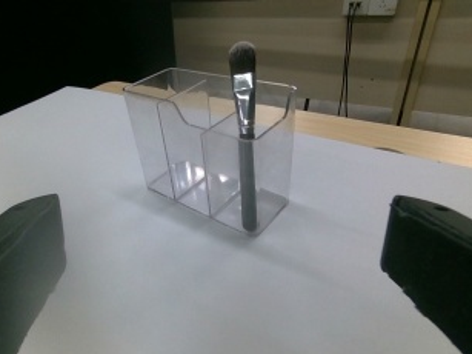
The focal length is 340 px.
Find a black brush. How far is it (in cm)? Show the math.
Location: (243, 50)
Endpoints: (241, 42), (251, 229)
Apparent size = sqrt((251 - 241)^2 + (229 - 42)^2) = 187 px
True size ≈ 14.1 cm
Depth = focal length * true size / apparent size = 340 * 14.1 / 187 = 25.6 cm
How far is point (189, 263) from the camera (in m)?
0.244
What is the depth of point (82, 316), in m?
0.219
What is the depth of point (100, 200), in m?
0.321
